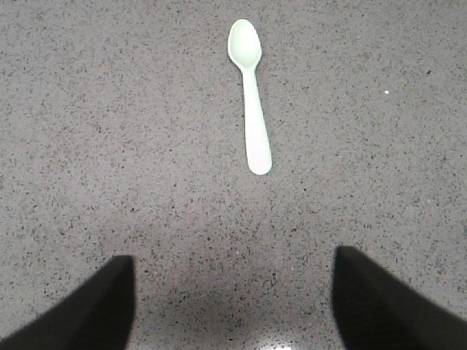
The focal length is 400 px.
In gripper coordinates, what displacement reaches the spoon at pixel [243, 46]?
right 16 millimeters, up 47 millimeters and forward 303 millimeters

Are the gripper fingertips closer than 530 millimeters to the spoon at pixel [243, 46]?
yes

